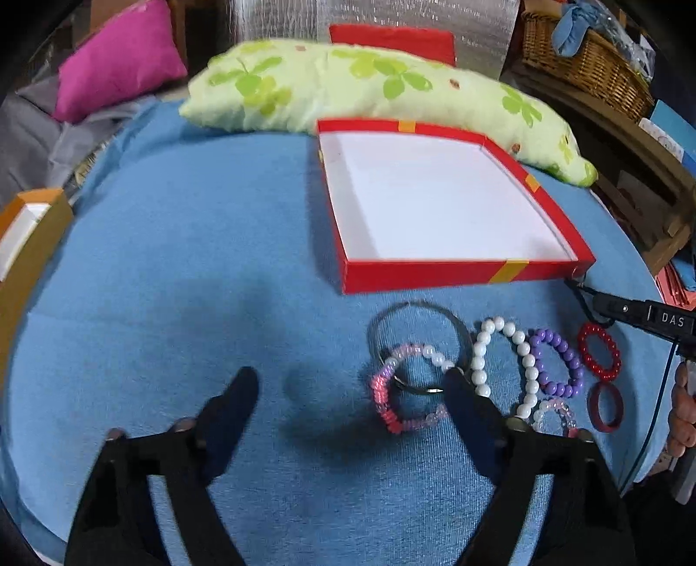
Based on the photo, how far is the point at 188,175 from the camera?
0.241 metres

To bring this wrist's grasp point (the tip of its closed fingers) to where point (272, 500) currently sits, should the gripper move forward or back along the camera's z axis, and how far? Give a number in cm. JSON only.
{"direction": "back", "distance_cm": 3.3}

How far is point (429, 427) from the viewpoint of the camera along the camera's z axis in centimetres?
12.3

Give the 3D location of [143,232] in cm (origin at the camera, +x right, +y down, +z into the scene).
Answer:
(-18.8, -6.0, 18.7)

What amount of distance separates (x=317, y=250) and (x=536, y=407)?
0.595 ft

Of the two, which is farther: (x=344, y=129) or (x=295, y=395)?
(x=344, y=129)

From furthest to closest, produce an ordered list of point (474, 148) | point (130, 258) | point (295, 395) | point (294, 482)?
point (474, 148) → point (130, 258) → point (295, 395) → point (294, 482)

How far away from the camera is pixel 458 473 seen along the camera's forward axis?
110mm

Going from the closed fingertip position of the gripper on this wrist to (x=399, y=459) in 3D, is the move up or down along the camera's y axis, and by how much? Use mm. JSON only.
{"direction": "down", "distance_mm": 46}

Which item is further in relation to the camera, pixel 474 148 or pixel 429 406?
pixel 474 148

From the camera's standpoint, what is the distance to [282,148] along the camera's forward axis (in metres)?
0.276

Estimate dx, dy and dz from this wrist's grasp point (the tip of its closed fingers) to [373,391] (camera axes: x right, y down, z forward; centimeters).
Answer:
(1.3, 1.3, 0.1)

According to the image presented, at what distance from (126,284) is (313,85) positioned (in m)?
0.304

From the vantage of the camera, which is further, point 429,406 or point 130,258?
point 130,258

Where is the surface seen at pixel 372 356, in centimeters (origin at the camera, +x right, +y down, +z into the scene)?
(1.3, 3.2, 14.3)

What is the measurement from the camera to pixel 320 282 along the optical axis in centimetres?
16.8

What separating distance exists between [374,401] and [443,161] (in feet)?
0.906

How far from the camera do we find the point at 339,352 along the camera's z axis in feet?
0.470

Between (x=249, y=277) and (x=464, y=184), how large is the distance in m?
0.232

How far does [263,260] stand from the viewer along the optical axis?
0.175 m

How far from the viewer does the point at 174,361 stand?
129mm

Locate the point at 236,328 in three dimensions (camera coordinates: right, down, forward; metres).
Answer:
(-0.065, 0.018, 0.146)

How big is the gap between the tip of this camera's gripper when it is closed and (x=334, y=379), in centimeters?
1.1

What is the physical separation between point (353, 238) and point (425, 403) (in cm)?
12.0

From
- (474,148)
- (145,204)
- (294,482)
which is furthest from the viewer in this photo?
(474,148)

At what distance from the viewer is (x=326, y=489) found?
10.4cm

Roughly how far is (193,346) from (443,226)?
0.202 m
